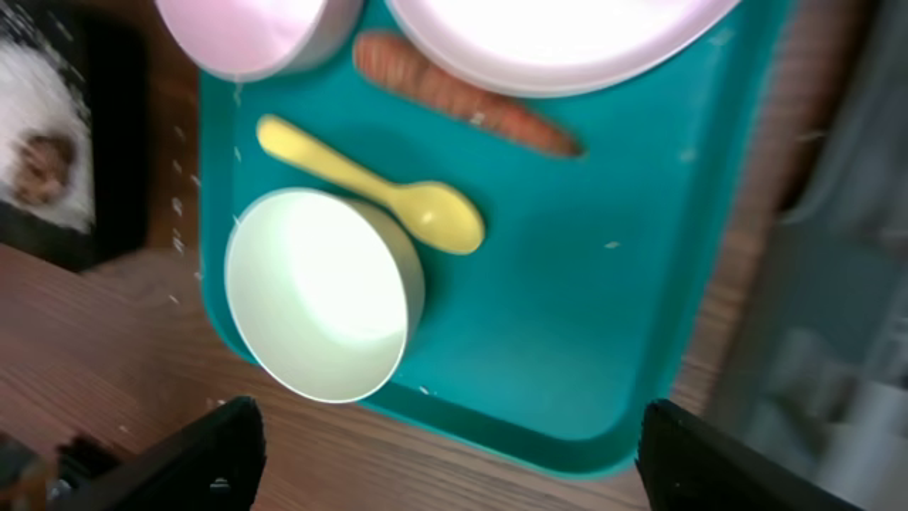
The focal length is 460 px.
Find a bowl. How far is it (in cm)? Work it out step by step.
Position in the image: (250, 40)
Edges: (176, 41), (344, 41)
Apparent span = 344 - 176 = 168 px
Actual span ≈ 9.1 cm
Distance from the camera = focal length * actual span / apparent span = 460 * 9.1 / 168 = 24.9 cm
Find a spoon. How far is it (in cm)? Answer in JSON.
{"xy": [436, 213], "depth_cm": 24.8}
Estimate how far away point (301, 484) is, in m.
0.356
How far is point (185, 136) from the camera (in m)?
0.324
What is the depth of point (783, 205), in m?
0.202
